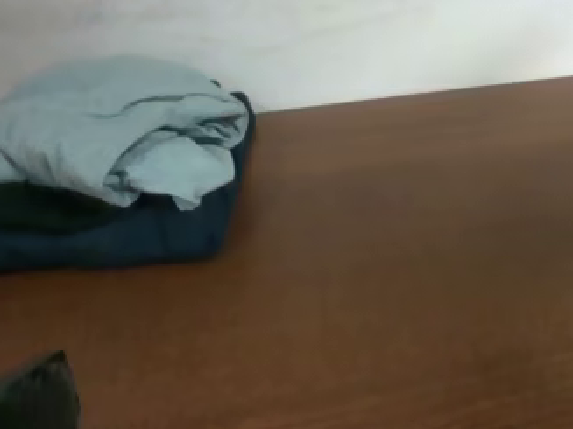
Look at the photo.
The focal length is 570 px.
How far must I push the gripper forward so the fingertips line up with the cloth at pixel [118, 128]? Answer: 0.274 meters
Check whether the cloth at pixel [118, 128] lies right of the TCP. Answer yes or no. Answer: No
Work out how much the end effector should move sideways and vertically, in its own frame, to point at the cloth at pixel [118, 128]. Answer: Left by 0.154 meters / down by 0.063 meters
